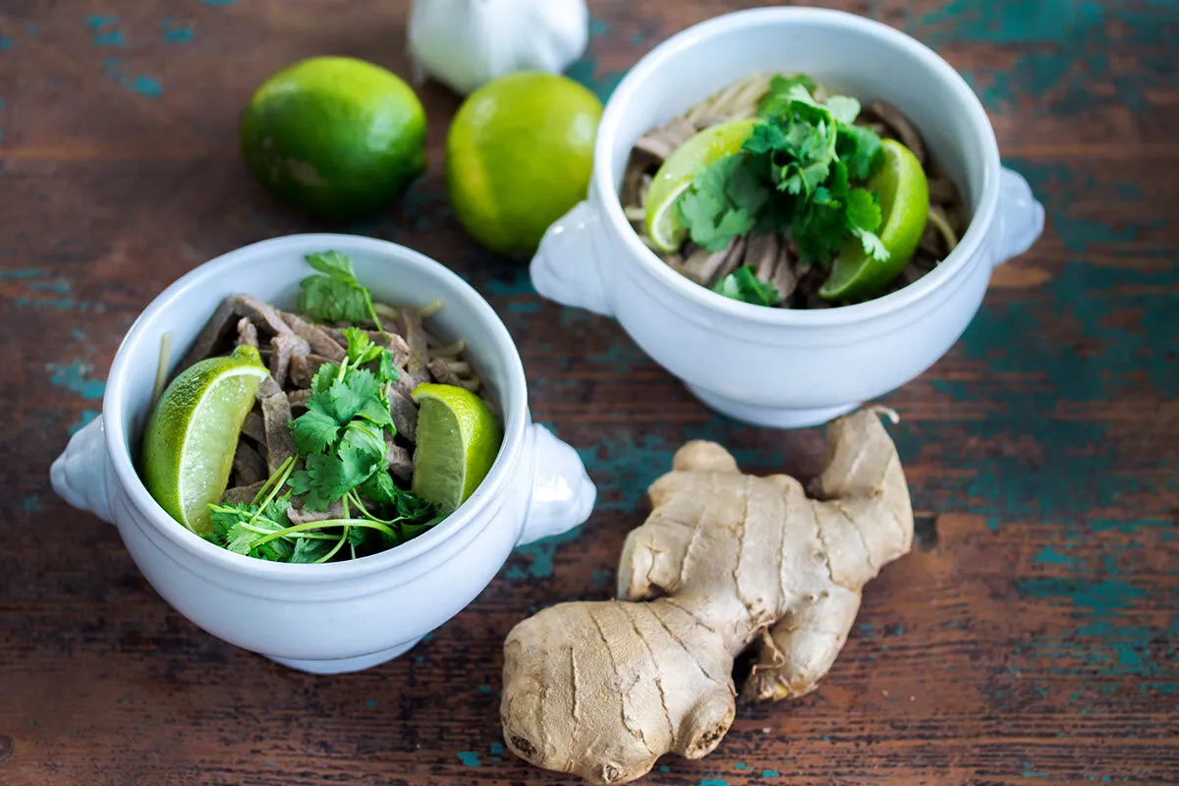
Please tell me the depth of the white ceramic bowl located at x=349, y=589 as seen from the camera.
The camera sees the white ceramic bowl located at x=349, y=589 at a depth of 56.8 cm.
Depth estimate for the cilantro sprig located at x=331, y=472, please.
The depth of the cilantro sprig located at x=331, y=472 is 57.8 cm.
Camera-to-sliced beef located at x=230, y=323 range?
The estimated depth of the sliced beef located at x=230, y=323 from the camera is 62.7 cm.
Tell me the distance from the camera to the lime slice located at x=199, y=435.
The lime slice located at x=199, y=435 lies at roughly 58.4 cm from the camera.
